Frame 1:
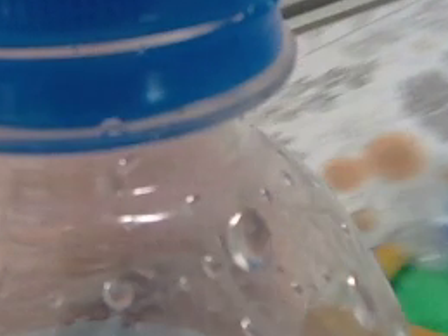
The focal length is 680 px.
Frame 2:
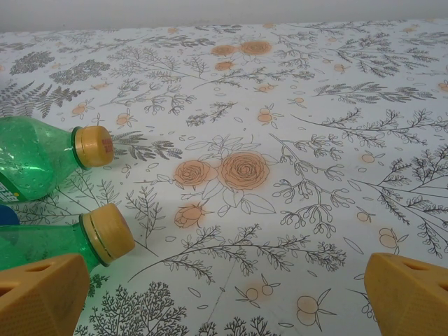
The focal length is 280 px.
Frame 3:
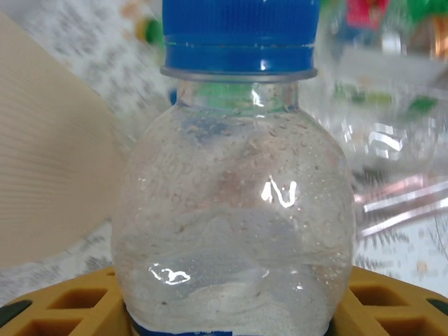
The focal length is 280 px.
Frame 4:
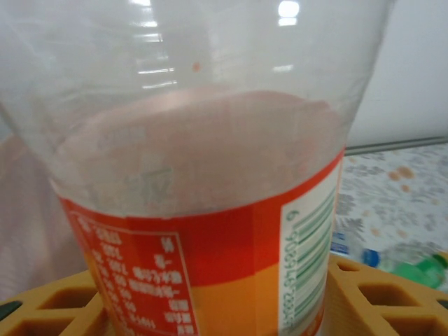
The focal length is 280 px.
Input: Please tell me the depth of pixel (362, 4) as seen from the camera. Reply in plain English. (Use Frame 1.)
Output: Close to 60.3 centimetres.
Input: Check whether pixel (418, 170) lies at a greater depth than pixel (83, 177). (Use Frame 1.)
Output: Yes.
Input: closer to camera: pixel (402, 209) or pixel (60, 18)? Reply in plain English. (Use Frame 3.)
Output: Pixel (402, 209) is closer.
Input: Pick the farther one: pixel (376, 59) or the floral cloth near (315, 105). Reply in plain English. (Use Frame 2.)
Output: Pixel (376, 59) is further away.
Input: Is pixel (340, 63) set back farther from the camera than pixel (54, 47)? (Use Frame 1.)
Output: Yes.
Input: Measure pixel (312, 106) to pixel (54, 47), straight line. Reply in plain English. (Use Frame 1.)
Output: About 51.0 centimetres apart.
